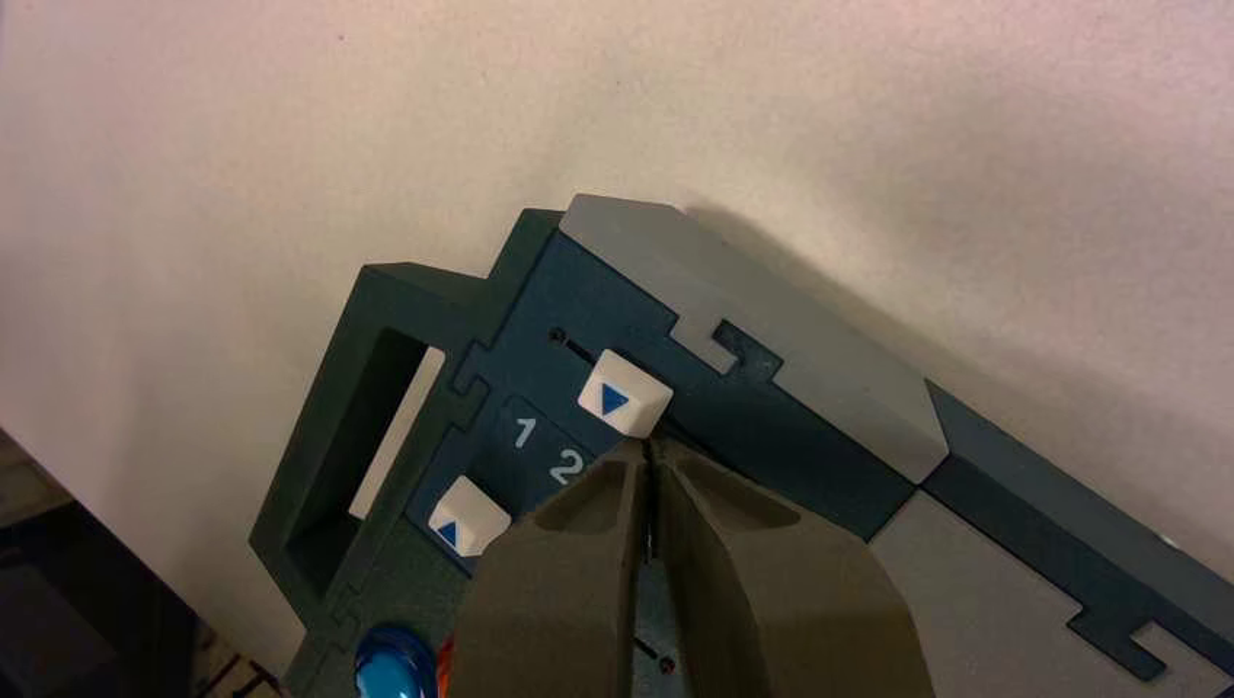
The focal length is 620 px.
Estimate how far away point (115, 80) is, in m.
0.332
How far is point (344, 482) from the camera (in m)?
0.217
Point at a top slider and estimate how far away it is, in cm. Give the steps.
Location: (625, 391)
Endpoints: (589, 374), (658, 418)
Span in the image = sqrt((658 - 589)^2 + (418 - 374)^2) = 82 px
True span: about 1.9 cm
Depth = focal length * true span / span in the image = 620 * 1.9 / 82 = 14.4 cm
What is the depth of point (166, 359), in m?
0.357
